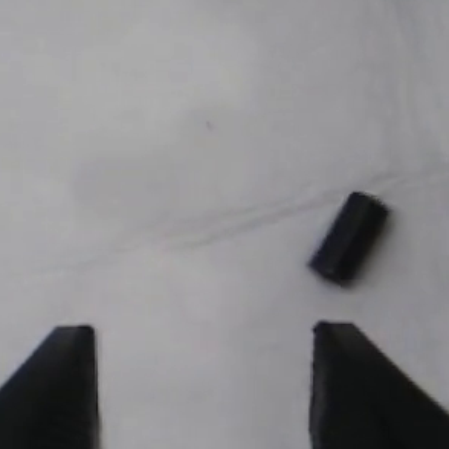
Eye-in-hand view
Operator: Work out how long the black sleeve is. Round it.
Robot: approximately 4 centimetres
Operator: What's the range from the camera to the black sleeve? Round it.
Robot: approximately 29 centimetres
